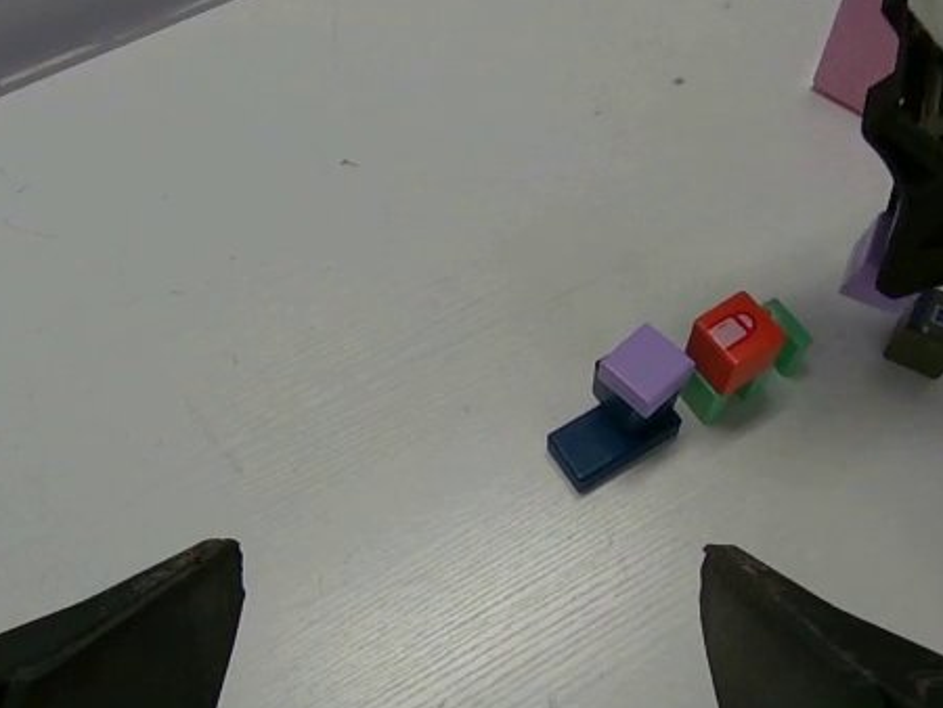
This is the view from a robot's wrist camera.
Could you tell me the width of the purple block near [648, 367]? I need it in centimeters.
3.2 centimeters

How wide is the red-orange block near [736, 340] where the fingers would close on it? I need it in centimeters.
3.9 centimeters

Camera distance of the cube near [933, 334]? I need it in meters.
0.390 meters

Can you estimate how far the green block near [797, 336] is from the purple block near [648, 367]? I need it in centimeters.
8.9 centimeters

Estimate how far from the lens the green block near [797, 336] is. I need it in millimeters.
393 millimeters

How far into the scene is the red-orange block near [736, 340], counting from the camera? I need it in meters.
0.358 meters

